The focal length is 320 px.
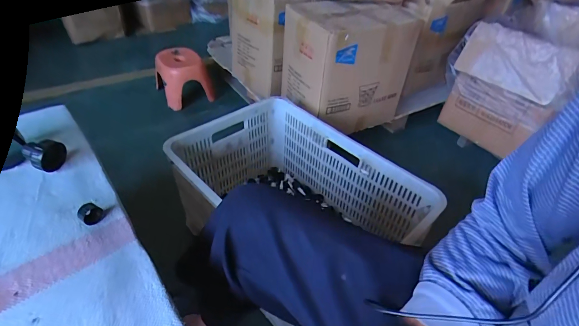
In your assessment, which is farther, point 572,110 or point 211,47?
point 211,47

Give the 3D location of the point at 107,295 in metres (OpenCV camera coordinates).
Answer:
(-0.244, 0.177, 0.423)

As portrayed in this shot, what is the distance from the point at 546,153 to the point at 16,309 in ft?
2.10

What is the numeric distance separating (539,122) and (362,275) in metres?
1.07

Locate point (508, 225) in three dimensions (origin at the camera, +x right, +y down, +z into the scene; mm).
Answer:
(249, 71, 358)

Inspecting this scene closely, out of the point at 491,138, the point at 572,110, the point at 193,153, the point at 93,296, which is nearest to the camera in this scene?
the point at 572,110

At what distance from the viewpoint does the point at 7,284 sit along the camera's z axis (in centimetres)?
43.0

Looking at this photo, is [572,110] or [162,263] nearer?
[572,110]

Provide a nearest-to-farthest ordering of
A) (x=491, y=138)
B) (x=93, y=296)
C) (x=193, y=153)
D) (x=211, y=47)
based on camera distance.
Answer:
(x=93, y=296), (x=193, y=153), (x=491, y=138), (x=211, y=47)

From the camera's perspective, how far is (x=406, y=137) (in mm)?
1405

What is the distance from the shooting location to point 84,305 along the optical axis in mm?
410

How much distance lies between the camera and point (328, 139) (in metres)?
0.99

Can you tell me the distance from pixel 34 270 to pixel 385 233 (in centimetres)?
82.1

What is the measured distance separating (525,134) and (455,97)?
0.30m

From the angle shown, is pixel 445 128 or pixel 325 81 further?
pixel 445 128

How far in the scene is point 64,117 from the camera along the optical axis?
2.384 feet

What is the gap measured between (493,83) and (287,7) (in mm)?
852

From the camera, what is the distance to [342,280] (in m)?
0.42

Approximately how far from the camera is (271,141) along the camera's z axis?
119.3cm

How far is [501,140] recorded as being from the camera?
1.24 meters

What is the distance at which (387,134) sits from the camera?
1.46 metres

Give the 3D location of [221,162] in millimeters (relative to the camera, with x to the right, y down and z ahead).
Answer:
(-233, -3, 1080)

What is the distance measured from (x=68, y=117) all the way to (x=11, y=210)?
28.4cm
